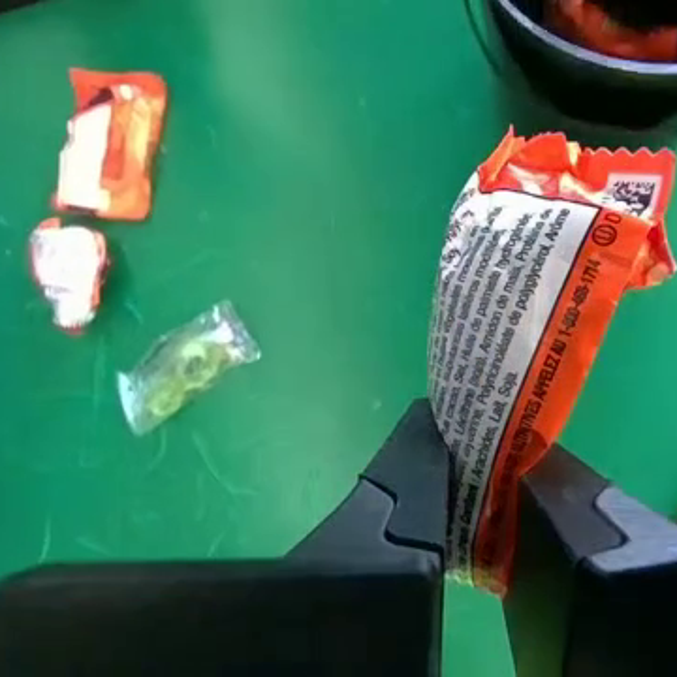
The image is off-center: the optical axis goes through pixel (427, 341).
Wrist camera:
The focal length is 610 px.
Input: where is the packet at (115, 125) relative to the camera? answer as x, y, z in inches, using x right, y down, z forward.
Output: -6.7, -4.6, 13.2
